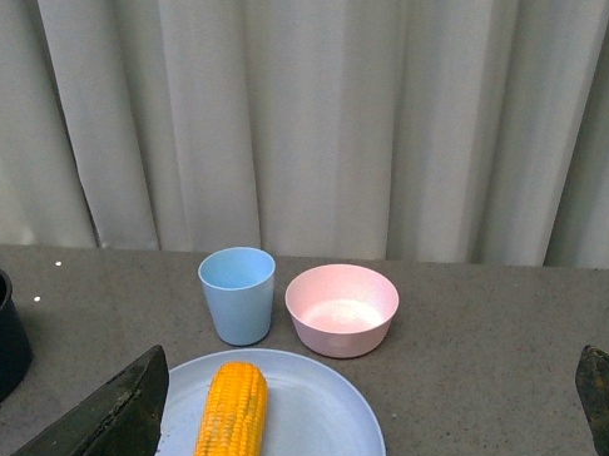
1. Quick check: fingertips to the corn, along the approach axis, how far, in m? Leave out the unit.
0.166
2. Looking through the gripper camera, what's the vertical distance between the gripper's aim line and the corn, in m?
down by 0.240
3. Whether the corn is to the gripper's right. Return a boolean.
False
